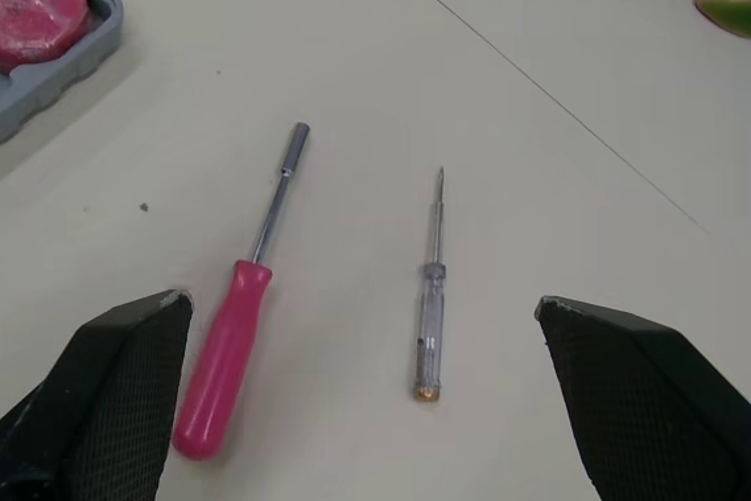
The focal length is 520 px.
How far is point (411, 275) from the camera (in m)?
0.262
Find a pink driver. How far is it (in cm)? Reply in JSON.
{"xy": [222, 361], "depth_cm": 20.9}
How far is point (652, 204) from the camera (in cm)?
32.4
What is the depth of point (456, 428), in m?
0.238
